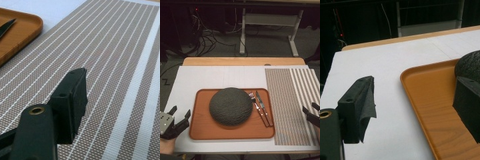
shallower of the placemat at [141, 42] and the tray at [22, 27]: The placemat
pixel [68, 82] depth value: 8.6cm
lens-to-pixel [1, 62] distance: 21.8cm
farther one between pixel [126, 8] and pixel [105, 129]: Pixel [126, 8]
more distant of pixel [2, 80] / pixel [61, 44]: Pixel [61, 44]
